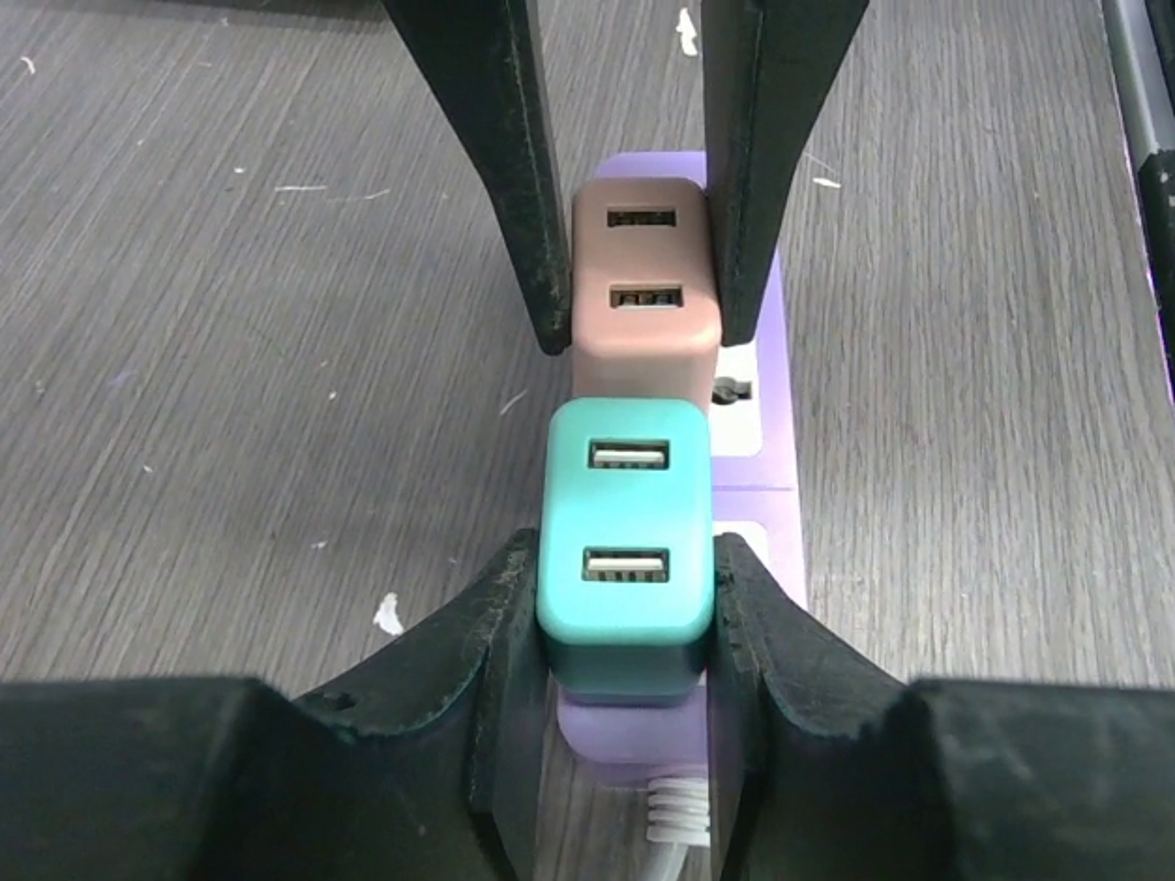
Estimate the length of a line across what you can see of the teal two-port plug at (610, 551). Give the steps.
Physical size ~ 2.5 cm
Edge pixels: (540, 551), (713, 551)
Size in the image = 713 - 540 = 173 px
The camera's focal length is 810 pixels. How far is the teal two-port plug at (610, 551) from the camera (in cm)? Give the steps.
Distance from the camera = focal length * physical size / size in the image = 810 * 2.5 / 173 = 11.7 cm
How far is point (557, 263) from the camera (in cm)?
13.0
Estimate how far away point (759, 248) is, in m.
0.13
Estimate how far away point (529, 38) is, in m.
0.10
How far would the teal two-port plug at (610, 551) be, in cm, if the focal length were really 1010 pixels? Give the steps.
Distance from the camera = focal length * physical size / size in the image = 1010 * 2.5 / 173 = 14.6 cm
